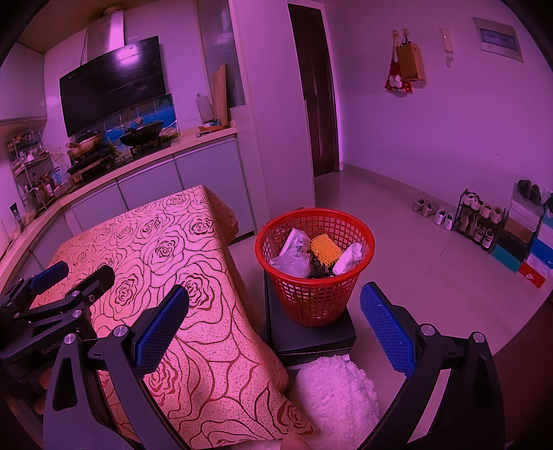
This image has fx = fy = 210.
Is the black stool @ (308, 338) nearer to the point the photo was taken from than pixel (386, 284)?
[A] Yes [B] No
[A]
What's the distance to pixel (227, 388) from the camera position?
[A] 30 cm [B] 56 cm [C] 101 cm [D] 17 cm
[D]
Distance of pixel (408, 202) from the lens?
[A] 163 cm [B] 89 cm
[A]
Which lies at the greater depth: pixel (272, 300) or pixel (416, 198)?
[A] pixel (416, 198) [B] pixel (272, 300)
[A]
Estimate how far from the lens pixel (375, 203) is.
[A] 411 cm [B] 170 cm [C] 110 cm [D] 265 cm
[B]
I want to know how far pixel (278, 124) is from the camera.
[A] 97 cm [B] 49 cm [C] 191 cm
[A]
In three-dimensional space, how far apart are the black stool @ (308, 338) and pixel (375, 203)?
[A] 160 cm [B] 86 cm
[A]
